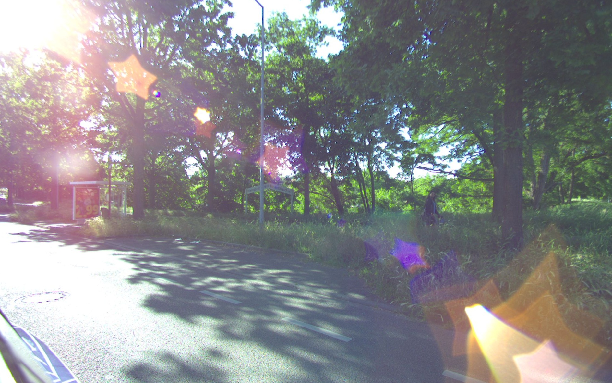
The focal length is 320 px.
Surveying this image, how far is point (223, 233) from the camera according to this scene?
10.9 metres

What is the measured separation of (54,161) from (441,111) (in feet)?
91.3

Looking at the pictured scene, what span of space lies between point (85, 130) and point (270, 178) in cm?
1531

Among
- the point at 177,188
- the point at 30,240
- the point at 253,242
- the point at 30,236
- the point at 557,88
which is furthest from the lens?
the point at 177,188

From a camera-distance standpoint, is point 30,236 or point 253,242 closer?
point 253,242

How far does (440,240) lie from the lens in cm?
570

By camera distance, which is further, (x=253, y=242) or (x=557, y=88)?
(x=253, y=242)

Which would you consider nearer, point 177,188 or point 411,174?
point 411,174

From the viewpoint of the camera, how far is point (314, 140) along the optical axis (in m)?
15.2

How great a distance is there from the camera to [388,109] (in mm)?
4602

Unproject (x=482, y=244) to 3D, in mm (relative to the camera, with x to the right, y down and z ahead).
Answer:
(3456, 1003, 6414)

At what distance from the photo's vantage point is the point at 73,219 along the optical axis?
59.1 ft

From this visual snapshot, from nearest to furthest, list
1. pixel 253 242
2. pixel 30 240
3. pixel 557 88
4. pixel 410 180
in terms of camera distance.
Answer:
pixel 557 88
pixel 253 242
pixel 30 240
pixel 410 180

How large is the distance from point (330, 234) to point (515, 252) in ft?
16.3

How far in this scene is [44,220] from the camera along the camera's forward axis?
22405mm

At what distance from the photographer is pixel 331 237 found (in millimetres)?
7705

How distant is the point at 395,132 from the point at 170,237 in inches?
364

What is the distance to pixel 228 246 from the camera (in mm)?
10157

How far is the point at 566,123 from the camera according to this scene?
7081 mm

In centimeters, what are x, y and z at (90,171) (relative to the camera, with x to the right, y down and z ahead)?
(-3906, -351, 5782)

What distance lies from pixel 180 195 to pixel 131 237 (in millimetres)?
22358

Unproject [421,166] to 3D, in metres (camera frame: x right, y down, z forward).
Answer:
(7.56, -1.61, 21.29)

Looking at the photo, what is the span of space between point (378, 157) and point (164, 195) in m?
21.8
